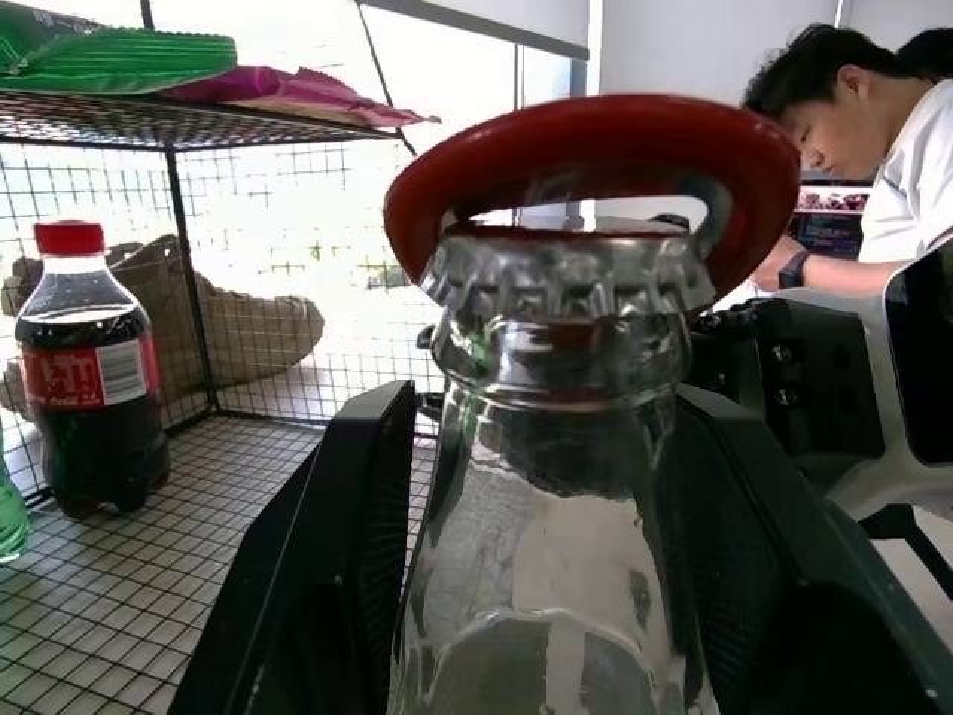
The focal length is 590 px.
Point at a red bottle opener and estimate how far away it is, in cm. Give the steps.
Location: (620, 145)
Opposite edges: (395, 181), (795, 200)
Apparent size = sqrt((795 - 395)^2 + (200 - 181)^2) = 400 px
Real size: about 4.5 cm
Depth = focal length * real size / apparent size = 590 * 4.5 / 400 = 6.6 cm
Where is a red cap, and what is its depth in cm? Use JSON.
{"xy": [64, 237], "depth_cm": 28.6}
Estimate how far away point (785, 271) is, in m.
0.892
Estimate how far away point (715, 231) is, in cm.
7.1
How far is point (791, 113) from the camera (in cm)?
93.8
